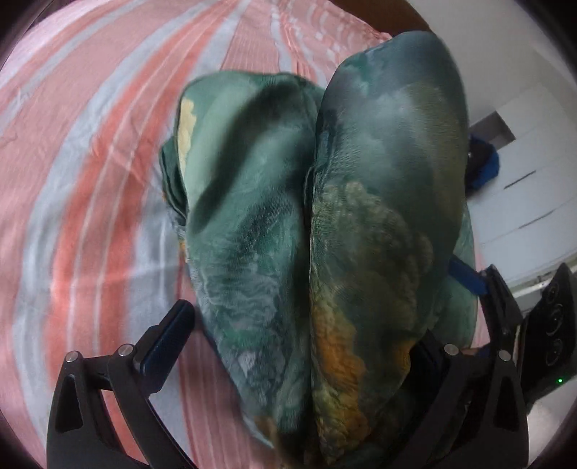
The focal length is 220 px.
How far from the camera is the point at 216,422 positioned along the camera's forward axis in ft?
0.276

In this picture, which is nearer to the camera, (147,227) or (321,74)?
(147,227)

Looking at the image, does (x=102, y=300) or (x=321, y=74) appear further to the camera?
(x=321, y=74)

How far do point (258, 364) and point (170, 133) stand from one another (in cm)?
14.5

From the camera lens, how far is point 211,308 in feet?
0.260

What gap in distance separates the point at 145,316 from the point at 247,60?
28.6 cm

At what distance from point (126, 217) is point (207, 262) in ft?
0.202

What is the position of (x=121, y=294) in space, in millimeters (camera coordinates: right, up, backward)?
(-80, -27, -85)

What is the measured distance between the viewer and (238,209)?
0.082 m

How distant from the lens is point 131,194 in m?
0.100

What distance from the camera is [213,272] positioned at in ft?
0.262

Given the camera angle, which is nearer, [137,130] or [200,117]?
[200,117]

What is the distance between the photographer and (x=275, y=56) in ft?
0.846

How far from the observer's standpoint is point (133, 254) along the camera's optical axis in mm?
94

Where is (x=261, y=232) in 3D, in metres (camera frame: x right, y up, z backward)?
(-0.009, 0.003, -0.082)

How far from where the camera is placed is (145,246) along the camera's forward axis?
99mm

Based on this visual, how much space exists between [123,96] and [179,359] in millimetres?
181
